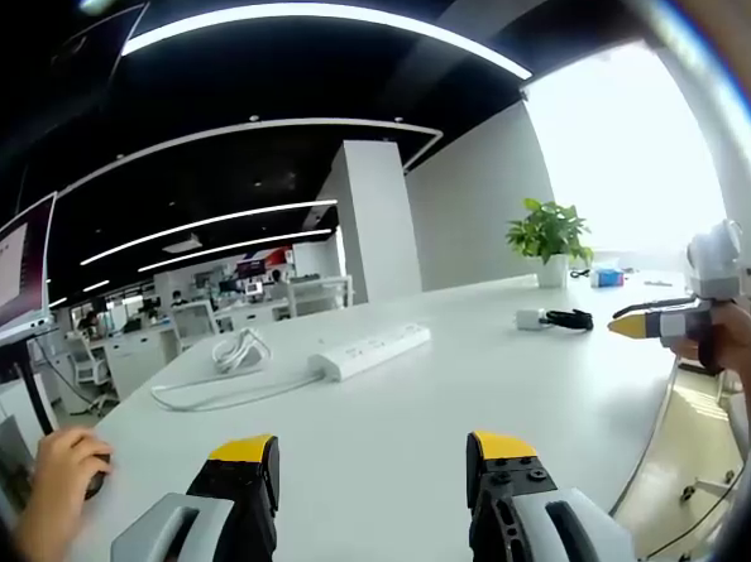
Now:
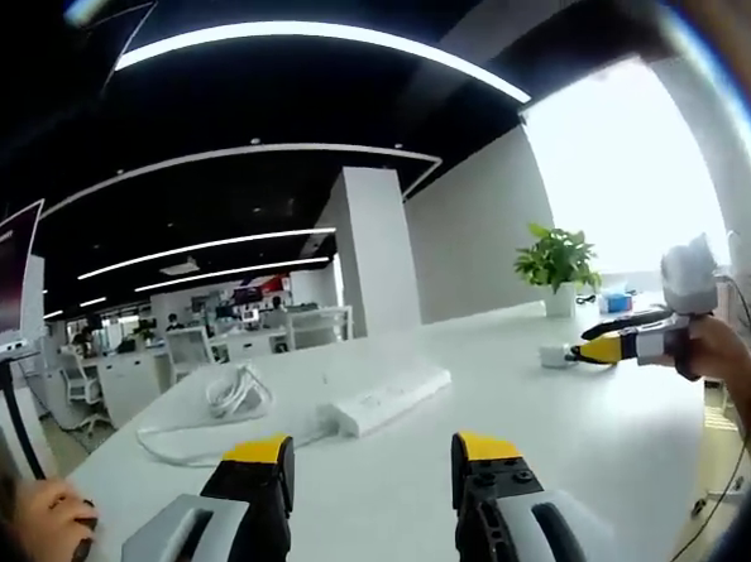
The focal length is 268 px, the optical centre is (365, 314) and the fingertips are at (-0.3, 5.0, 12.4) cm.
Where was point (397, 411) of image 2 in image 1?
[378, 360]
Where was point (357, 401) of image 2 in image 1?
[342, 351]
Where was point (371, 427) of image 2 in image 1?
[352, 373]
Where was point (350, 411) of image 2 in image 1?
[335, 359]
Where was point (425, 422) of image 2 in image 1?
[404, 371]
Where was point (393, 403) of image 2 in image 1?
[374, 353]
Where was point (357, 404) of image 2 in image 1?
[341, 354]
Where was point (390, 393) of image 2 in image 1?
[371, 345]
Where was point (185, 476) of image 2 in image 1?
[194, 419]
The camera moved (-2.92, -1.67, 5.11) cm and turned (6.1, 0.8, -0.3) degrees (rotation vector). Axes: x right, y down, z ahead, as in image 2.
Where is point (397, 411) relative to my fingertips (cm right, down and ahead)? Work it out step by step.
Same point in image 1: (378, 360)
Lens distortion: too large to triangulate
Estimated depth ≈ 33.1 cm
Right of the camera ≈ 4.1 cm
Down from the camera ≈ 12.6 cm
From the fingertips = (right, down, depth) - fingertips = (4.1, 12.6, 33.1) - (-0.3, 5.0, 12.4) = (4.4, 7.6, 20.7) cm
Between the fingers? no
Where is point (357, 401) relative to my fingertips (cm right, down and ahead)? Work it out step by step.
Same point in image 1: (342, 351)
Lens distortion: small
Corrected for the turn = (342, 351) rotated by (-6.1, -0.8, 0.3) degrees = (337, 381)
Disparity in x = 337 - 357 = -20 px
Pixels from centre = 337 - 365 = -28 px
Depth = (focal length × move right - pixels from centre × move ahead) / disparity = (268 × (-2.92) - (-28) × 5.11) / (-20) = (-782.56 - (-143.08)) / (-20) = -639.48 / (-20) = 32.0 cm
Right of the camera ≈ -1.1 cm
Down from the camera ≈ 10.8 cm
From the fingertips = (right, down, depth) - fingertips = (-1.1, 10.8, 32.0) - (-0.3, 5.0, 12.4) = (-0.8, 5.8, 19.6) cm
Between the fingers? no
